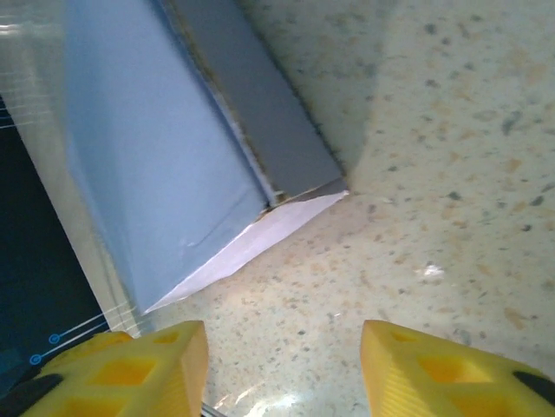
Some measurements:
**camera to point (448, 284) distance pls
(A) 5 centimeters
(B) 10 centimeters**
B

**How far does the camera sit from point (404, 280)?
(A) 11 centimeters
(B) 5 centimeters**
A

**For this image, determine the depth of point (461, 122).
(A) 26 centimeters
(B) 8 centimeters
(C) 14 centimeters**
B

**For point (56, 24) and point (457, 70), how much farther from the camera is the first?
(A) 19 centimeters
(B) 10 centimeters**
A

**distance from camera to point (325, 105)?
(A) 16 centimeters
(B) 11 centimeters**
B

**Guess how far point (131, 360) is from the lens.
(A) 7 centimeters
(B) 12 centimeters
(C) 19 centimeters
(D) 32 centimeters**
A

